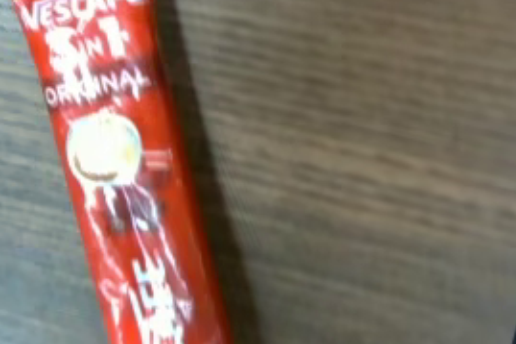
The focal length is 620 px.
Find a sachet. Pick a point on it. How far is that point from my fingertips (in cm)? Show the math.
Where the fingertips would meet: pixel (211, 328), depth ≈ 9.5 cm
Sachet: pixel (127, 198), depth ≈ 13.7 cm
Ahead = object depth - fingertip depth = 13.7 - 9.5 = 4.2 cm
Right of the fingertips ≈ -1.9 cm
Down from the fingertips ≈ -1.3 cm
Total distance = √(ahead² + right² + down²) = √(4.2² + (-1.9)² + (-1.3)²) = 4.8 cm
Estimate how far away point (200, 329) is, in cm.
13.9
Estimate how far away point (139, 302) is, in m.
0.14
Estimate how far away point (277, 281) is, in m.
0.14
